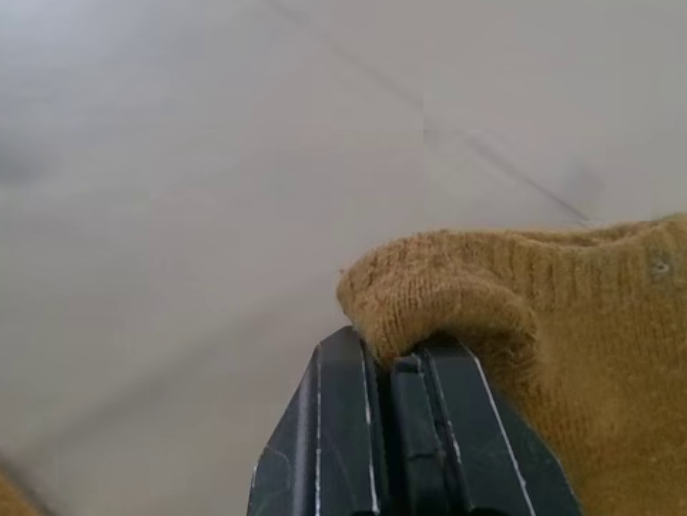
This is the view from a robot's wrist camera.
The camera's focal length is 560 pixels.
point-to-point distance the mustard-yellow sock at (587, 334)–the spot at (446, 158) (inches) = 5.5
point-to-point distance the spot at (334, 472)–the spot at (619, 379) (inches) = 2.5
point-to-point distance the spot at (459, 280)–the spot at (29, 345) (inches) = 5.1
